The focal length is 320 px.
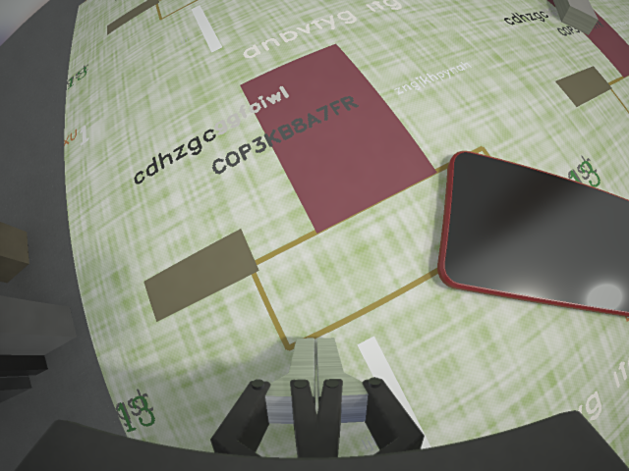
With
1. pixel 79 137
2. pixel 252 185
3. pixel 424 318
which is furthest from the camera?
pixel 79 137

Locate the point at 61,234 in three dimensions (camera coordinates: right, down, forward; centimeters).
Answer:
(-119.6, -0.7, 119.4)

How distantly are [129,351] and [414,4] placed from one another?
319 mm

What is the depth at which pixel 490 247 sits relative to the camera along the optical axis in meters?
0.142

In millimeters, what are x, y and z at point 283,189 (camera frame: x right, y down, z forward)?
(-17, -25, 171)

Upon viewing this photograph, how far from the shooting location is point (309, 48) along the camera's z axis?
0.199 m

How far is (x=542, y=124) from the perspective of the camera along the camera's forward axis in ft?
0.539

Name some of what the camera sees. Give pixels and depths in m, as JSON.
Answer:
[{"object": "block", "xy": [577, 14], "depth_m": 0.170}, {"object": "phone", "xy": [534, 236], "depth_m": 0.140}]

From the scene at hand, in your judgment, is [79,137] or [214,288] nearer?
[214,288]

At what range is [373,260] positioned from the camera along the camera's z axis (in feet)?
0.511

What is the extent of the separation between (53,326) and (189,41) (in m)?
1.285

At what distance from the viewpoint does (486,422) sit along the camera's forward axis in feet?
0.415

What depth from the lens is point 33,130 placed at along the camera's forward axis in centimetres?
145.8

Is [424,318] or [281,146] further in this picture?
[281,146]

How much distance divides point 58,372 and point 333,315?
154.8cm

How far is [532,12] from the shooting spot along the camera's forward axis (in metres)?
0.193

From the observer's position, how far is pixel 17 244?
3.717ft

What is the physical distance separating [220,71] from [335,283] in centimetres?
16.8
